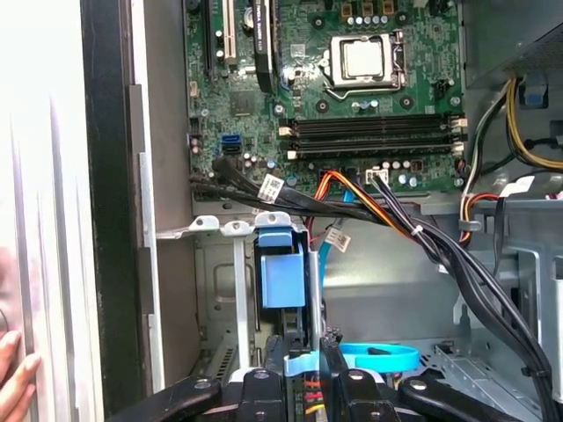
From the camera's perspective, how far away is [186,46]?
0.310 metres

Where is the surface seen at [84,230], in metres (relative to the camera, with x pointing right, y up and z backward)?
(-0.190, -0.014, -0.335)

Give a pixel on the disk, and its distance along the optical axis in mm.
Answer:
(281, 273), 173 mm

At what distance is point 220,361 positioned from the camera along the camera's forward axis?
290 mm

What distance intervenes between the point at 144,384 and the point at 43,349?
251 millimetres

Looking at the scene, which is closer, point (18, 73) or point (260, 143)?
point (260, 143)

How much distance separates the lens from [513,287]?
0.315 meters

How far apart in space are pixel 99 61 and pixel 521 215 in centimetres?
26.8

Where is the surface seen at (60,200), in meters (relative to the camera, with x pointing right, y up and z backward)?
(-0.213, 0.015, -0.334)

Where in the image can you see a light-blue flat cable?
(378, 356)

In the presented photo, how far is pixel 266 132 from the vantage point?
0.309 m

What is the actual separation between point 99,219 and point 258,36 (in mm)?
166

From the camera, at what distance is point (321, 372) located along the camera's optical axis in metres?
0.144

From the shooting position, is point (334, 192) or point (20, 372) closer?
point (334, 192)

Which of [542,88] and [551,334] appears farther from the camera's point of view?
[542,88]

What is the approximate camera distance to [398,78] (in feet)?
1.003

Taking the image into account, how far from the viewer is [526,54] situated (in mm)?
248

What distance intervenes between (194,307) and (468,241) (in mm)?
241

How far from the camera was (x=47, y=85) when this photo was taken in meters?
0.330
